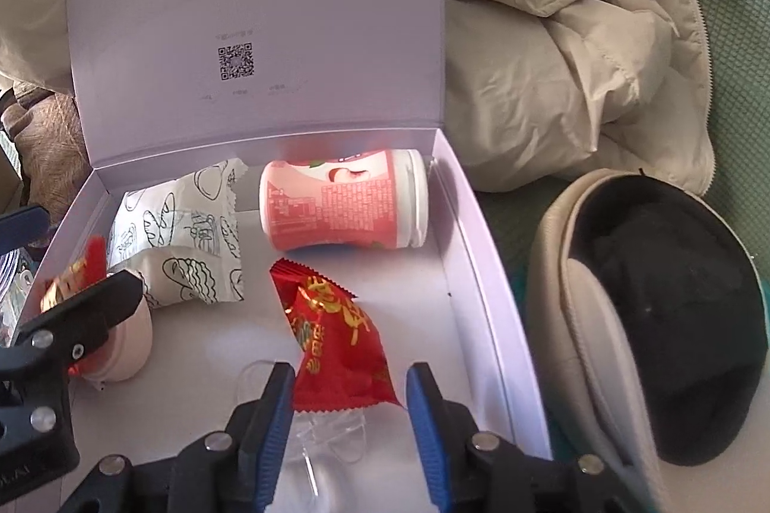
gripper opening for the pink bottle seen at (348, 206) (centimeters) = 4.3
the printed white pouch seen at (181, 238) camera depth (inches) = 6.3
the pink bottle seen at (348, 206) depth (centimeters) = 17.2
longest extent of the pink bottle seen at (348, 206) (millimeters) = 82
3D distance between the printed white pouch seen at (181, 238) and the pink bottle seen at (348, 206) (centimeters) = 8.1
